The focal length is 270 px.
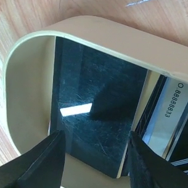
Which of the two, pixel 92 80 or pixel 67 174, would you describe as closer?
pixel 92 80

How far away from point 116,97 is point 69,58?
3.3 centimetres

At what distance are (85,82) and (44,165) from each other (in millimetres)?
64

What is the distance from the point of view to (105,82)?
0.144 metres

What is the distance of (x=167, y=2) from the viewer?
0.430 ft

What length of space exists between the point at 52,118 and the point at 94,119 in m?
0.032

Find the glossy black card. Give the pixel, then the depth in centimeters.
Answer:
[92, 90], 15.0 centimeters

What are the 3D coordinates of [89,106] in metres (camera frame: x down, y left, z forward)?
(0.007, 0.003, 0.156)

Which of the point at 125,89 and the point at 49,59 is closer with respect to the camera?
the point at 125,89

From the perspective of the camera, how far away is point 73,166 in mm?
176

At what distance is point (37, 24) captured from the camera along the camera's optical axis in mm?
172

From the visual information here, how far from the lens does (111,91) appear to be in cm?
14.5

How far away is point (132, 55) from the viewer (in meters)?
0.112

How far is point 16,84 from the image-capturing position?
0.529 feet

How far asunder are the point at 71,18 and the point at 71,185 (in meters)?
0.101

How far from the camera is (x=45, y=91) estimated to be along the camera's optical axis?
0.594ft

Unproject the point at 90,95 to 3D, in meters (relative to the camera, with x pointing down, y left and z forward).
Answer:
(0.001, 0.002, 0.152)

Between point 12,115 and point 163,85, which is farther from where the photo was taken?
point 12,115
